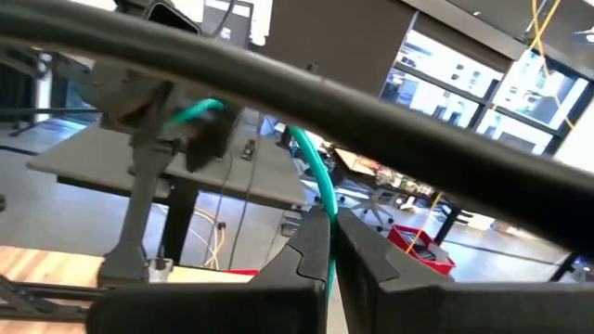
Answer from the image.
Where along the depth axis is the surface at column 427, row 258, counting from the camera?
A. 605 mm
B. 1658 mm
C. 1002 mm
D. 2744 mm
D
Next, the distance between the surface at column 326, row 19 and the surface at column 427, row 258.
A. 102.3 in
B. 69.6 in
A
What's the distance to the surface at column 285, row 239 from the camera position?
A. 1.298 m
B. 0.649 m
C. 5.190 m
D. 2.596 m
D
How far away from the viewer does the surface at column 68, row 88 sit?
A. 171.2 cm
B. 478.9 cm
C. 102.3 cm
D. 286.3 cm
D
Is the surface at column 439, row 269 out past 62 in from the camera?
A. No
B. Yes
B
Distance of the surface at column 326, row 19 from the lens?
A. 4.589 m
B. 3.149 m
B
